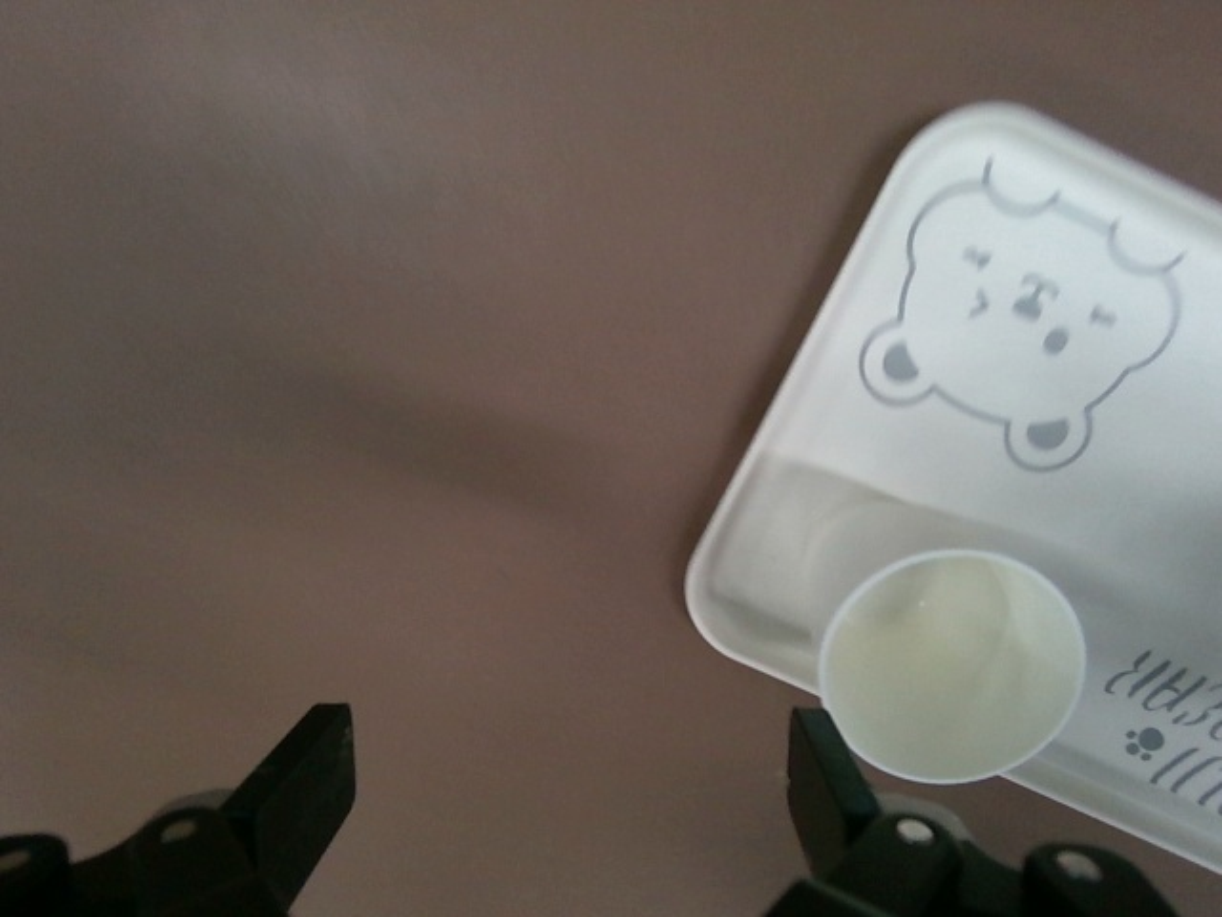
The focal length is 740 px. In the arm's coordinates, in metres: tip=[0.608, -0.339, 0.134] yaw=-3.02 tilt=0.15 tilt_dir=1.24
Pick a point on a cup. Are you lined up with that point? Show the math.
Cup: at (951, 658)
Spot straight below the gripper: (614, 540)
Error right in the picture ≈ 0.138 m
Error up in the picture ≈ -0.049 m
Picture right, in the arm's axes = (cos(yaw), sin(yaw)) = (cos(-3.02), sin(-3.02)) = (-0.993, -0.121)
Picture up, in the arm's axes = (-sin(yaw), cos(yaw)) = (0.121, -0.993)
Move = error right × picture right + error up × picture up = 0.138 × (-0.993, -0.121) + (-0.049) × (0.121, -0.993) = (-0.143, 0.032) m
Target = tip + move = (0.608, -0.339) + (-0.143, 0.032) = (0.465, -0.307) m
Length of the move = √((-0.143)² + 0.032²) = 0.147 m
Lined up (within 0.02 m)? 0.147 ≥ 0.02, so no
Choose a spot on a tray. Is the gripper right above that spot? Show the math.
Tray: at (999, 386)
Spot straight below the gripper: (614, 540)
Error right in the picture ≈ 0.146 m
Error up in the picture ≈ 0.062 m
Picture right, in the arm's axes = (cos(yaw), sin(yaw)) = (cos(-3.02), sin(-3.02)) = (-0.993, -0.121)
Picture up, in the arm's axes = (-sin(yaw), cos(yaw)) = (0.121, -0.993)
Move = error right × picture right + error up × picture up = 0.146 × (-0.993, -0.121) + 0.062 × (0.121, -0.993) = (-0.137, -0.079) m
Target = tip + move = (0.608, -0.339) + (-0.137, -0.079) = (0.471, -0.418) m
Length of the move = √((-0.137)² + (-0.079)²) = 0.158 m
Lined up (within 0.02 m)? 0.158 ≥ 0.02, so no
